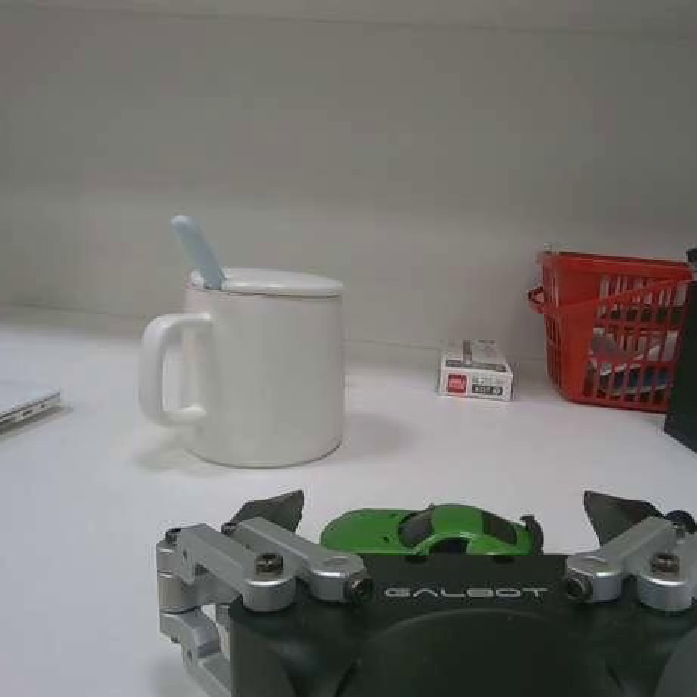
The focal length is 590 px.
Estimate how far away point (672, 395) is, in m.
0.416
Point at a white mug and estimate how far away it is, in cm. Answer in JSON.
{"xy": [260, 369], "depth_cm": 29.2}
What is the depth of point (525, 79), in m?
0.581
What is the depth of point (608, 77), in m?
0.572
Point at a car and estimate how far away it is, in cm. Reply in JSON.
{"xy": [433, 531], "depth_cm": 20.7}
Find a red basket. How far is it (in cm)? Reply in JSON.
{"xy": [620, 340], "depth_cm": 45.1}
